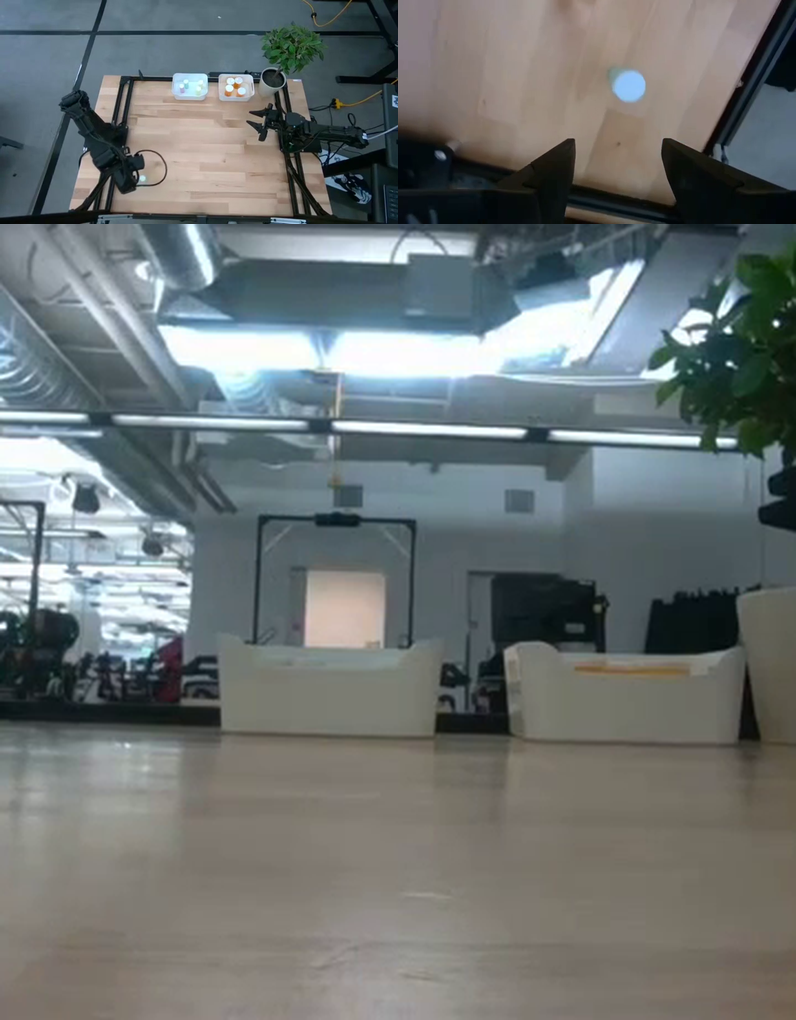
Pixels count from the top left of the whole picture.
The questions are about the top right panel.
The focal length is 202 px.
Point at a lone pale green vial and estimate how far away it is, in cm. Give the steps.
Location: (629, 85)
Edge pixels: (611, 85), (645, 85)
Span in pixels = 645 - 611 = 34 px
Actual span ~ 2.9 cm
Depth = focal length * actual span / span in pixels = 202 * 2.9 / 34 = 17.2 cm
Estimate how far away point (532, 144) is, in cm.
24.0
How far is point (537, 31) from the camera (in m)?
0.205
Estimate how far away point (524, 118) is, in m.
0.230
